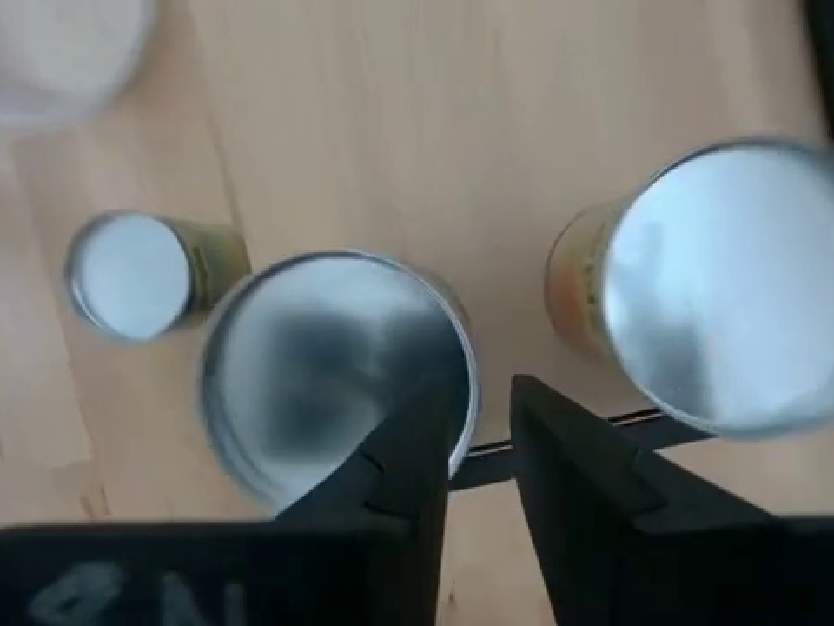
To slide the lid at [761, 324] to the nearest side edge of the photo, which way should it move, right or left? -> right
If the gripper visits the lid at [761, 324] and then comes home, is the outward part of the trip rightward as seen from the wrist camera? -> yes
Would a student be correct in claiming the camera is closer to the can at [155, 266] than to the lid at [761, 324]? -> no
